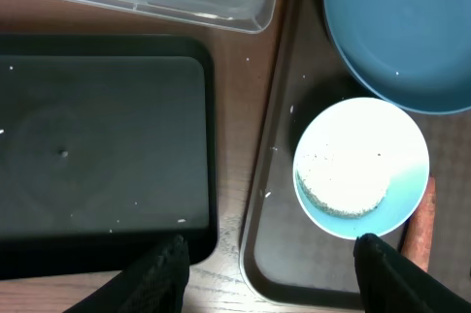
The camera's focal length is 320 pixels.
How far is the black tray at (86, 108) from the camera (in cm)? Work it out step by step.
Physical size ≈ 20.6 cm
Edges: (86, 36), (86, 271)
Size in the image = 271 − 36 = 235 px
Distance = focal length × physical size / size in the image = 320 × 20.6 / 235 = 28.1 cm
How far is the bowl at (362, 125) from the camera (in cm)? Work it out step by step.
Physical size ≈ 11.7 cm
Edges: (293, 168), (428, 168)
Size in the image = 428 − 293 = 135 px
Distance = focal length × physical size / size in the image = 320 × 11.7 / 135 = 27.7 cm
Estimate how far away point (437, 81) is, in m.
0.300
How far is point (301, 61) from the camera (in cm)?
29.6
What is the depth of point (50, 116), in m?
0.270
